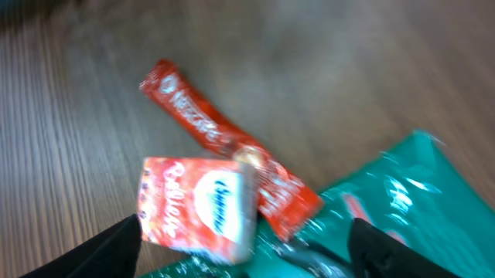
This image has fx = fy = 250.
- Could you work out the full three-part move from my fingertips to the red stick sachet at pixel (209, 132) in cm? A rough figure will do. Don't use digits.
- Left: two centimetres, up: one centimetre, forward: eight centimetres.
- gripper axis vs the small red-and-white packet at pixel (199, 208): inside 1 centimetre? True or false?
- False.
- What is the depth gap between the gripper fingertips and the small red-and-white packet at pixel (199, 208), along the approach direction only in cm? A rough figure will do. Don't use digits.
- Four centimetres.
